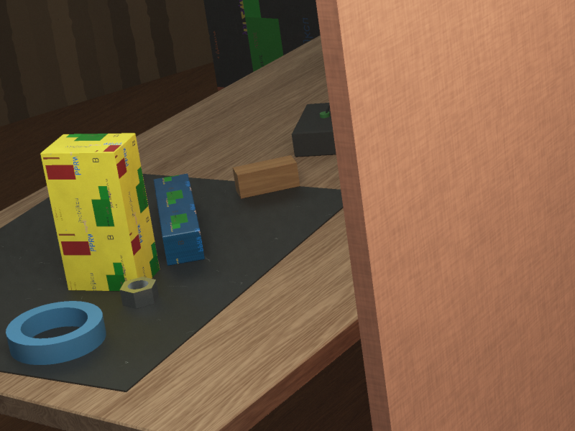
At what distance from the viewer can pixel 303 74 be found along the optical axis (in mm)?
2652

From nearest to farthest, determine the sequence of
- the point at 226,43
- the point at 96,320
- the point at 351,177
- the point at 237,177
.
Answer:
the point at 351,177, the point at 96,320, the point at 237,177, the point at 226,43

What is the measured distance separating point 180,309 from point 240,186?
32.7cm

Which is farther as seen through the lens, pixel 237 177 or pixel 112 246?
pixel 237 177

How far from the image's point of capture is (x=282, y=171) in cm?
217.9

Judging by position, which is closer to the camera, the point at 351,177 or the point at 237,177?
the point at 351,177

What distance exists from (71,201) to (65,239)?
0.052m

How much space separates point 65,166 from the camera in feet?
6.258

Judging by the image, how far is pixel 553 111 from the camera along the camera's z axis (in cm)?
161.8

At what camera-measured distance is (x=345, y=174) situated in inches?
53.16

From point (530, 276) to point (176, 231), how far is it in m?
0.536

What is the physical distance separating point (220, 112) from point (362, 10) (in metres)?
1.224

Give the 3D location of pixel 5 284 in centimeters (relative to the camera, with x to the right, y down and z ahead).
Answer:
(-34.7, 8.4, 202.3)

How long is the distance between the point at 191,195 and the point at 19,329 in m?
0.354

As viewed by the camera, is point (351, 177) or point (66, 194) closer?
point (351, 177)

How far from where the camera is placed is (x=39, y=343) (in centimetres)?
179.8

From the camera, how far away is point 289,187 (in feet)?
7.182

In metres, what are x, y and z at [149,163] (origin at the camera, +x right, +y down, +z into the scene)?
(-0.199, -0.075, 2.361)

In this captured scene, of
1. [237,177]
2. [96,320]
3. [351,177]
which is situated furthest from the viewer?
[237,177]

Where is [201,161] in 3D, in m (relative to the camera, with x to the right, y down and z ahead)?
(-0.122, -0.076, 2.337)

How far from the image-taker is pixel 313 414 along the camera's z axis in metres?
3.271

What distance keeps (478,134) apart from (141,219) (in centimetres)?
57.4

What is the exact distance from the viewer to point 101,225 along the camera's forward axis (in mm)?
1925
